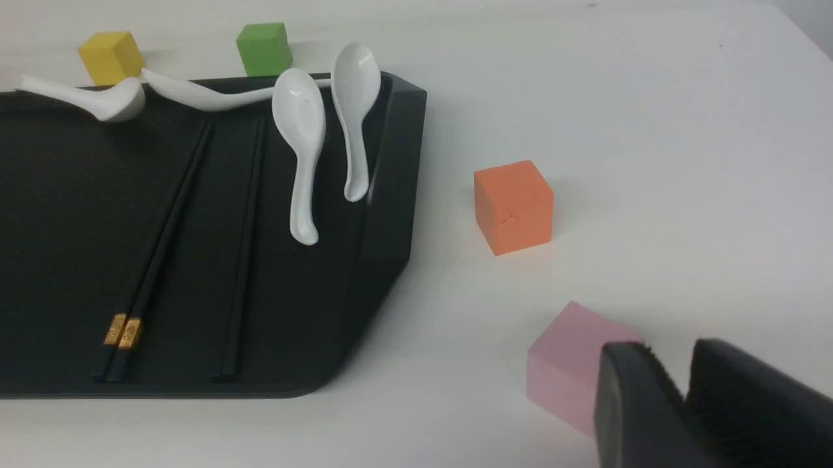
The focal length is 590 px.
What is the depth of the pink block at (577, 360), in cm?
24.1
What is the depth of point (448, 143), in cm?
39.9
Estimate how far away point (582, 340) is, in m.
0.236
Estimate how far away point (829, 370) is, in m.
0.246
